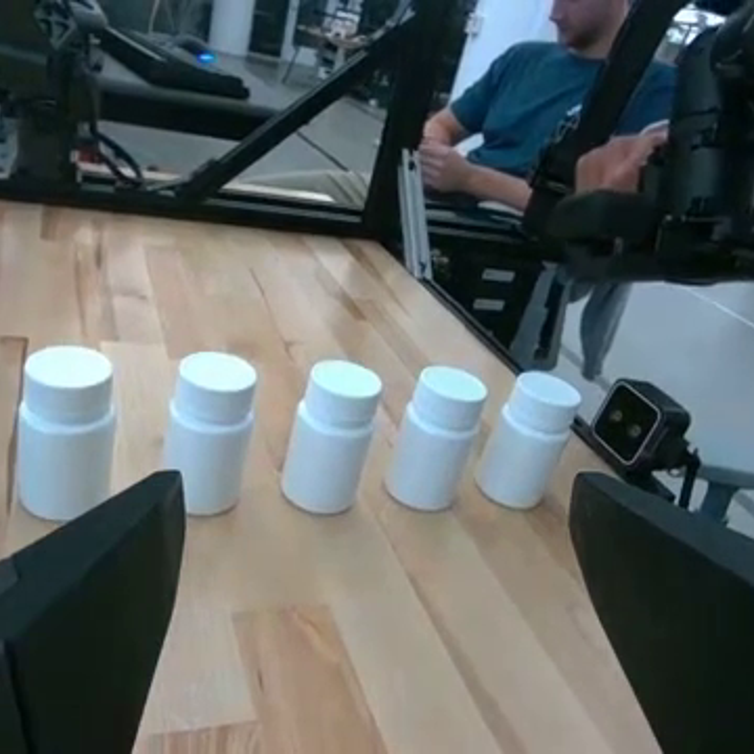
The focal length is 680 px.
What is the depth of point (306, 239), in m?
0.75
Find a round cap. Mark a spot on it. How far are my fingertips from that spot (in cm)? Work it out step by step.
Where the fingertips would meet: pixel (383, 501), depth ≈ 11.0 cm
Round cap: pixel (70, 369), depth ≈ 28.2 cm
Forward = object depth - fingertip depth = 28.2 - 11.0 = 17.2 cm
Right of the fingertips ≈ -11.4 cm
Down from the fingertips ≈ -2.5 cm
Distance = sqrt(forward^2 + right^2 + down^2) = sqrt(17.2^2 + (-11.4)^2 + (-2.5)^2) = 20.8 cm
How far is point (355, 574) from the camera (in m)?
0.32
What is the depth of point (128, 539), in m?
0.08
